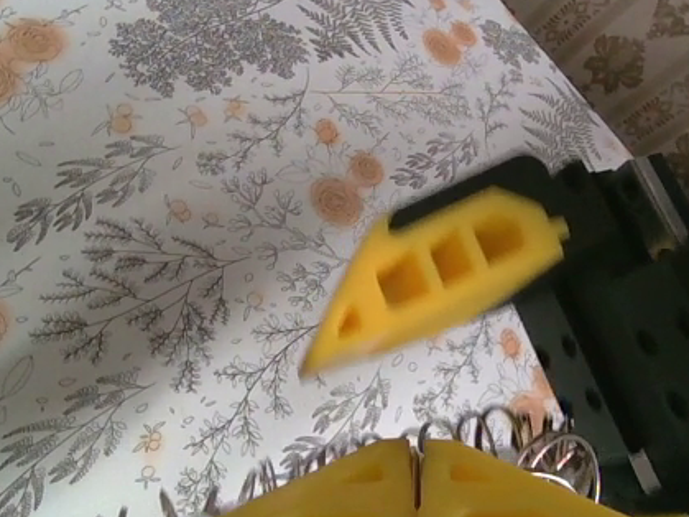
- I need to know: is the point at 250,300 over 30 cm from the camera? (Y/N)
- Y.
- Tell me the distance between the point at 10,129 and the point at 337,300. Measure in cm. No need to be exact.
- About 29 cm apart.
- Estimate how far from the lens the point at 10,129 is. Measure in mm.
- The camera is 357 mm from the point at 10,129.
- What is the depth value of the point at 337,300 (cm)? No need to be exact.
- 14 cm.
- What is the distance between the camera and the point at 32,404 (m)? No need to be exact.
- Approximately 0.31 m.
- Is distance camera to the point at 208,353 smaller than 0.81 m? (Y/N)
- Y.
